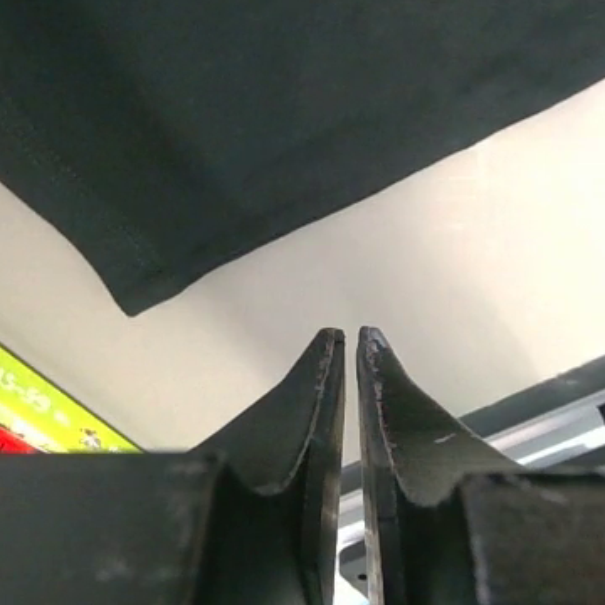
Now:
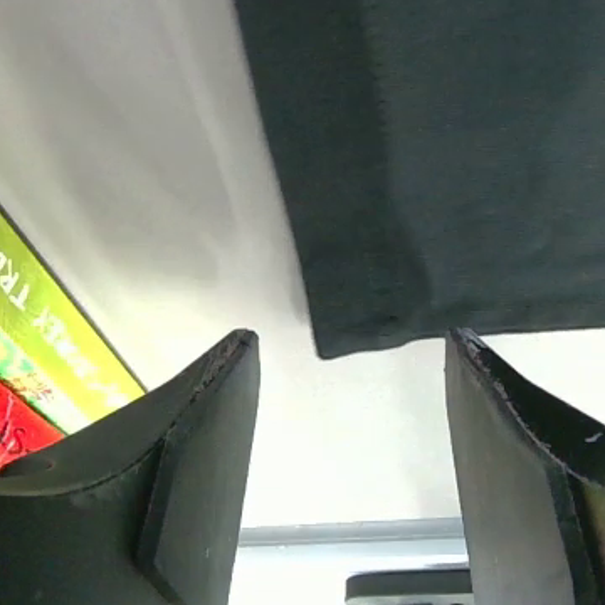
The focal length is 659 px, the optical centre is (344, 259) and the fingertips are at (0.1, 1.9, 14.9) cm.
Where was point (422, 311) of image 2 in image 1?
[176, 259]
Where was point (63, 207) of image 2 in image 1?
out of view
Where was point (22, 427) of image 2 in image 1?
out of view
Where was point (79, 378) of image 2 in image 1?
out of view
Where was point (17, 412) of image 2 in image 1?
out of view
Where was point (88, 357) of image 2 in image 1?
[2, 368]
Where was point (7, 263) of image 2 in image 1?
out of view
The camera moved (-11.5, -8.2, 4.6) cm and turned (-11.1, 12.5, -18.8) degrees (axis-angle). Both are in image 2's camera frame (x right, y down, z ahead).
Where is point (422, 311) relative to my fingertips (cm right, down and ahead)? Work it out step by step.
Same point in image 1: (176, 259)
Lens distortion: small
Without the rotation = (176, 259) rotated by (11.1, -12.5, 18.8) degrees = (39, 40)
Parallax in x = 39 − 422 = -383 px
Pixels from centre = 39 − 344 = -305 px
Depth = (focal length × move right − pixels from centre × move ahead) ÷ parallax = (659 × (-11.5) − (-305) × 4.6) ÷ (-383) = (-7578.5 − (-1403)) ÷ (-383) = -6175.5 ÷ (-383) = 16.1 cm
Right of the camera = (x − centre x) × depth ÷ focal length = (422 − 344) × 16.1 ÷ 659 = 1.9 cm
Down from the camera = (y − centre y) × depth ÷ focal length = (311 − 259) × 16.1 ÷ 659 = 1.3 cm
From the fingertips = (right, down, depth) − fingertips = (1.9, 1.3, 16.1) − (0.1, 1.9, 14.9) = (1.8, -0.6, 1.2) cm
Between the fingers? maybe
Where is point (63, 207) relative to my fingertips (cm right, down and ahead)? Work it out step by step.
Same point in image 1: out of view, so can't triangulate
Depth ≈ 14.6 cm
Right of the camera = (x − centre x) × depth ÷ focal length = (63 − 344) × 14.6 ÷ 659 = -6.2 cm
Down from the camera = (y − centre y) × depth ÷ focal length = (207 − 259) × 14.6 ÷ 659 = -1.2 cm
From the fingertips = (right, down, depth) − fingertips = (-6.2, -1.2, 14.6) − (0.1, 1.9, 14.9) = (-6.3, -3.1, -0.3) cm
Between the fingers? no
